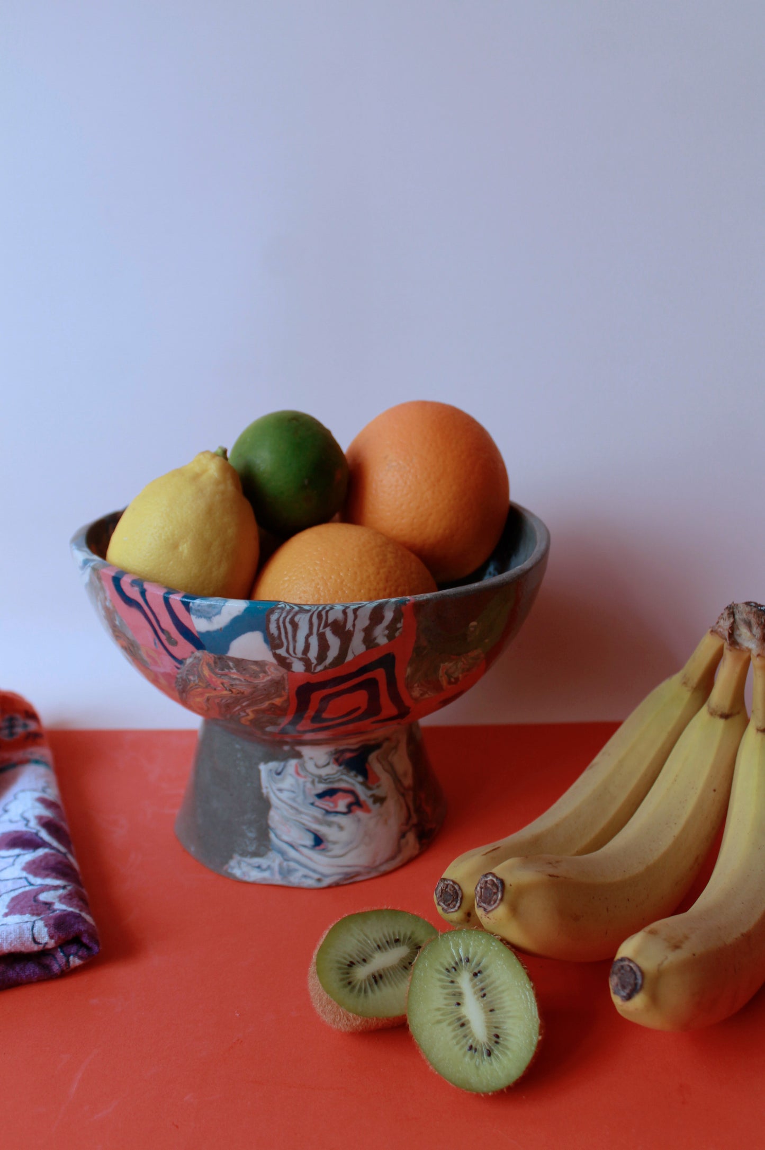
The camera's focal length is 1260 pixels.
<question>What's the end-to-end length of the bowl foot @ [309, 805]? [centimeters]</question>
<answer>11.9</answer>
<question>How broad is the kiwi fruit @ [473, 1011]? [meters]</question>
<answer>0.046</answer>
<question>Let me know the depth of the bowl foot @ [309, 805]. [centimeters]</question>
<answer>55.7</answer>
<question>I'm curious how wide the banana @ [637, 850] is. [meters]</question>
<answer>0.035</answer>
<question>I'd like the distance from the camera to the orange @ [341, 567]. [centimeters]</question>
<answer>51.0</answer>
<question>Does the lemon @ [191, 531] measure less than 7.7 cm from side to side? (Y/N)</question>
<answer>Y</answer>
